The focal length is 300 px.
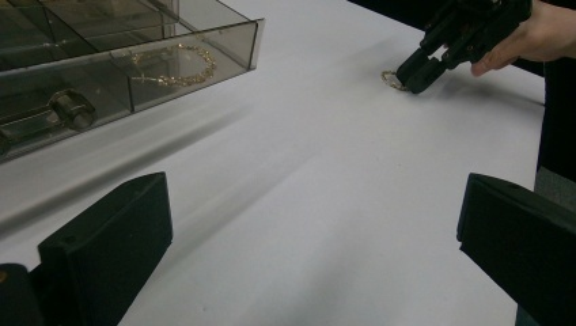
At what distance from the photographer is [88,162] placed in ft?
0.617

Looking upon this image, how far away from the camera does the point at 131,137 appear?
21.1cm

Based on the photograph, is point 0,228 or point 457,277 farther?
point 457,277

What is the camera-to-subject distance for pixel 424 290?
0.556ft

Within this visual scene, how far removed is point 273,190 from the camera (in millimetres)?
201

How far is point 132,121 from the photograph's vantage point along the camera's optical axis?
223mm

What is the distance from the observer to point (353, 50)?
1.331 ft

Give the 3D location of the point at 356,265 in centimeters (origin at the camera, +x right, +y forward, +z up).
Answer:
(4.0, 17.3, -6.0)

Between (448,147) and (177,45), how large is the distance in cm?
25.7

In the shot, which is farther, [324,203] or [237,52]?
[324,203]

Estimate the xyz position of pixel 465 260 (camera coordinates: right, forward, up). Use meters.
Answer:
(0.115, 0.190, -0.063)

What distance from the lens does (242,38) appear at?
0.510ft

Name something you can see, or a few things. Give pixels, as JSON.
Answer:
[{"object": "gold chain", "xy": [173, 64]}]

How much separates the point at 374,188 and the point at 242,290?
12.2 cm

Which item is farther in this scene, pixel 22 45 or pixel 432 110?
pixel 432 110

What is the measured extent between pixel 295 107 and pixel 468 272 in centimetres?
18.7

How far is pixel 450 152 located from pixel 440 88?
0.135m

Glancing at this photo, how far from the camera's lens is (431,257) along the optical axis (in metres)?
0.187
